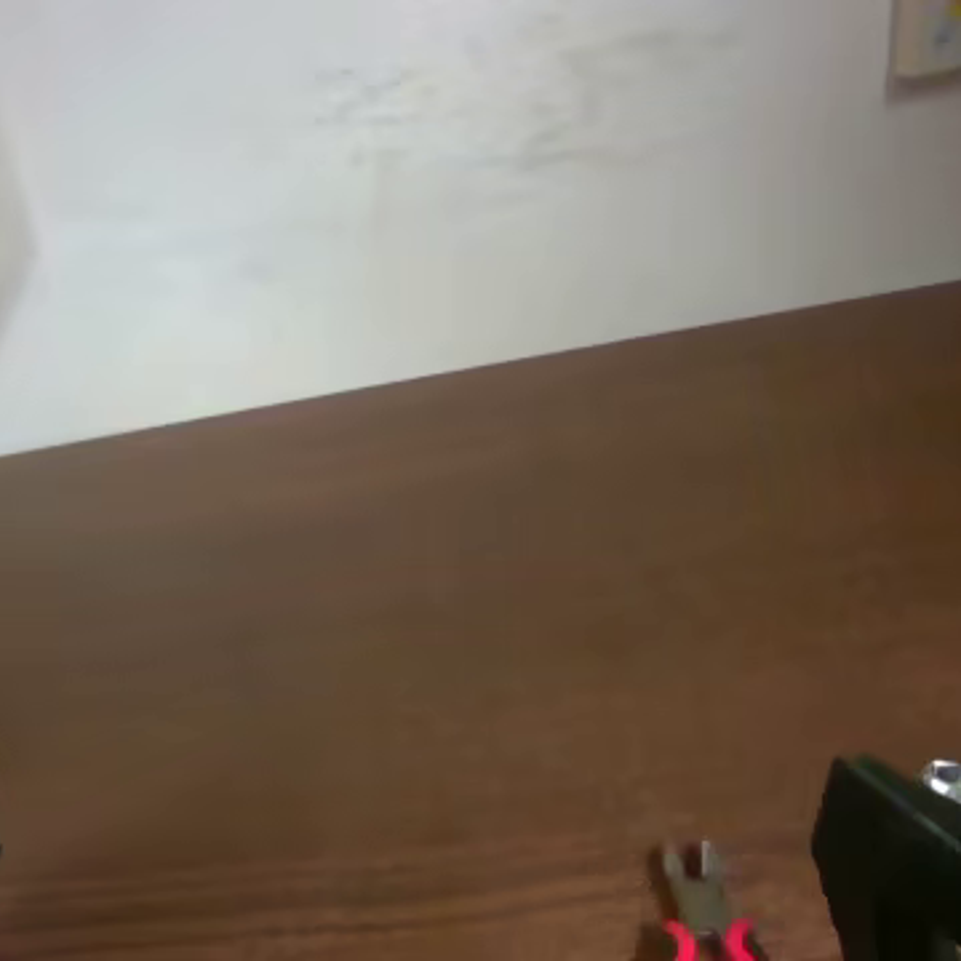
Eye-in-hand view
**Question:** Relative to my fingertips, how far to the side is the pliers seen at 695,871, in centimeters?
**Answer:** right: 9.1 cm

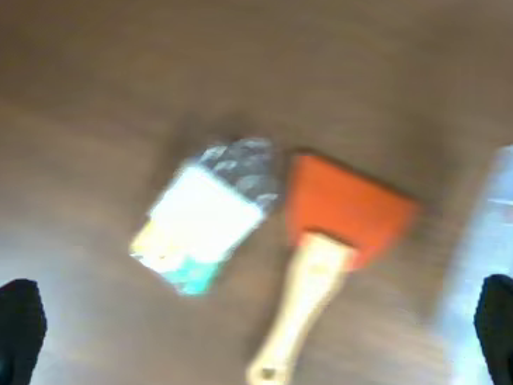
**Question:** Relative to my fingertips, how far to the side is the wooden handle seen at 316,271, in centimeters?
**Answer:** right: 4.0 cm

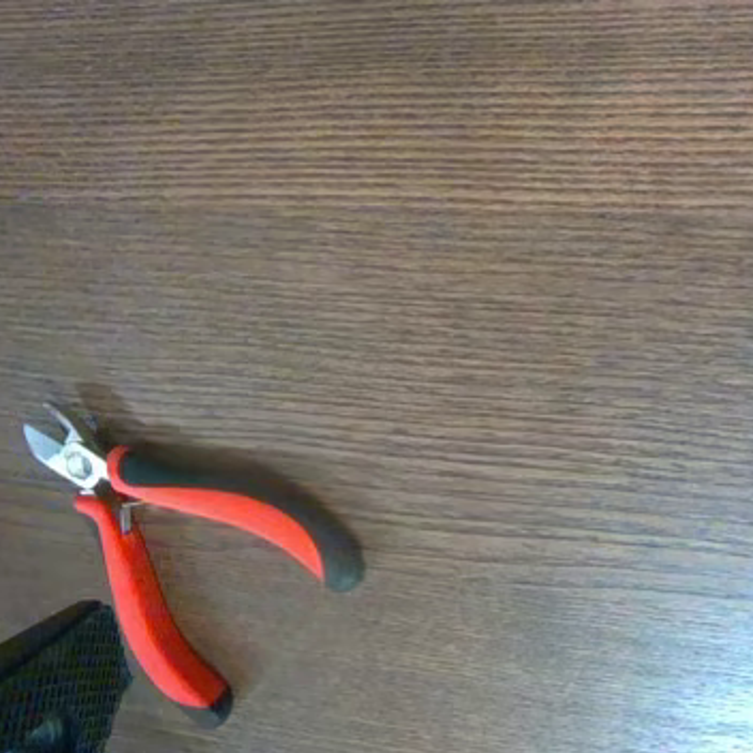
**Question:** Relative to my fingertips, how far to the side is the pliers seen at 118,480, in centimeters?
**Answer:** left: 9.7 cm

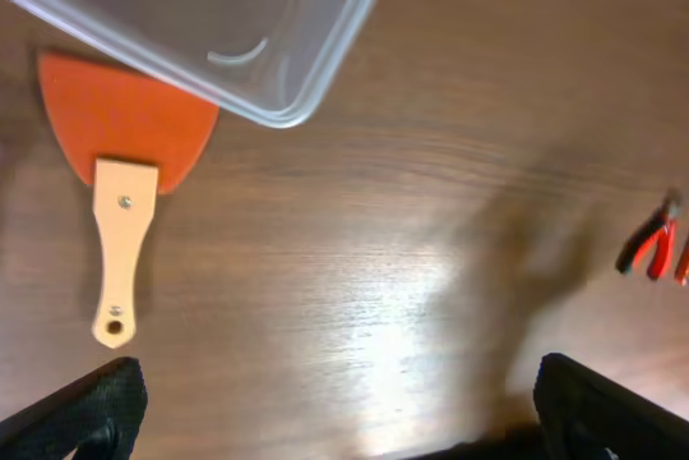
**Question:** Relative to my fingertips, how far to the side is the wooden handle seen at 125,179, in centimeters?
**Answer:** left: 13.0 cm

